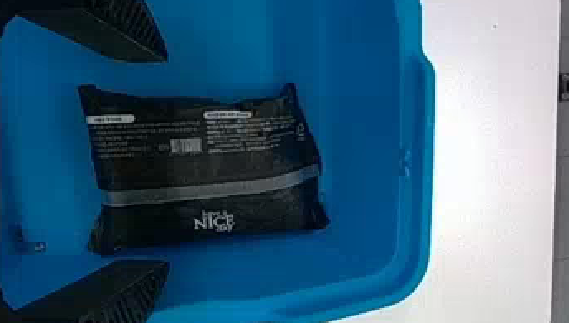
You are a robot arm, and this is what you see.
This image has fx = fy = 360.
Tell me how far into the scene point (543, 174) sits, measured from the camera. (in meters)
0.289 m
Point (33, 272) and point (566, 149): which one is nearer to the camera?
point (33, 272)
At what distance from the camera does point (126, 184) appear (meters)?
0.180 m
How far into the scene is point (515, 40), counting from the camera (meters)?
0.266 m
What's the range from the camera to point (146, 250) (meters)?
0.191 m
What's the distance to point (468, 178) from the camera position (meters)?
0.268 m
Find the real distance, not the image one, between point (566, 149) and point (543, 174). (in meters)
1.294 m
